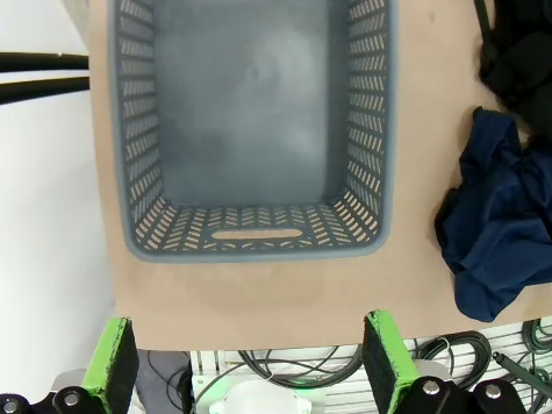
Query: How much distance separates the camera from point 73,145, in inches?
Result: 37.2 in
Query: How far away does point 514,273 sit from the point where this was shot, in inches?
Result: 17.0 in
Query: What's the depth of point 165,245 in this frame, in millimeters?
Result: 356 mm
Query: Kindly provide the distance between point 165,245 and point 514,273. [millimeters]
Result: 383 mm
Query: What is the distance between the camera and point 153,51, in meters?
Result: 0.402 m
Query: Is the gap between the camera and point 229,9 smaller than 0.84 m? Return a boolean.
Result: True
